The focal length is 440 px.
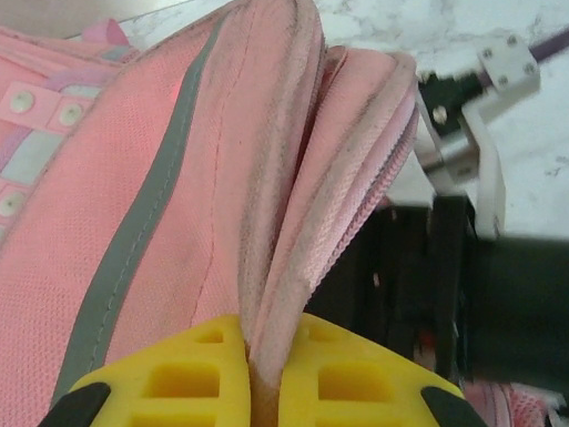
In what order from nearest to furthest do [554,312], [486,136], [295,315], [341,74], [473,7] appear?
[295,315]
[341,74]
[554,312]
[486,136]
[473,7]

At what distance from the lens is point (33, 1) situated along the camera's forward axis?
369mm

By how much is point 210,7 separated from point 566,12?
0.391m

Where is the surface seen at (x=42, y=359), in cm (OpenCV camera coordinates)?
(-8.9, 5.4, 15.5)

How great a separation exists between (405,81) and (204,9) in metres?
0.423

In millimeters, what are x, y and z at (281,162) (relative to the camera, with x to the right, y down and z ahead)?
(-1, -10, 88)

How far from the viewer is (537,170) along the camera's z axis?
386 millimetres

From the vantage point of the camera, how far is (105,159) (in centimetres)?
18.7

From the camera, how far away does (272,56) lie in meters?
0.110

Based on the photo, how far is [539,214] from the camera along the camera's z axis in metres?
0.366

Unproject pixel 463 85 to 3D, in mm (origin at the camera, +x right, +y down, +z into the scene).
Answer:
(71, -51, 176)

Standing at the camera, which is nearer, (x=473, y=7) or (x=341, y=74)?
(x=341, y=74)

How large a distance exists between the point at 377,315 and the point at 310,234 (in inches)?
3.77

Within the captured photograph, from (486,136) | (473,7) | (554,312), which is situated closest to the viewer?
(554,312)

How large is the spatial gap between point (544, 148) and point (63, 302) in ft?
1.332

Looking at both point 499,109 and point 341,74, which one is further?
point 499,109

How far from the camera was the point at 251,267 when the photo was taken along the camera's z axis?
0.083 metres

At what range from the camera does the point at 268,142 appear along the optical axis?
0.094 meters

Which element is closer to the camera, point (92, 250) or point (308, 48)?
point (308, 48)

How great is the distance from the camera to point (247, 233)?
3.49 inches

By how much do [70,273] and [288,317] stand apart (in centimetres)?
12.9

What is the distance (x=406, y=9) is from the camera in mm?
469
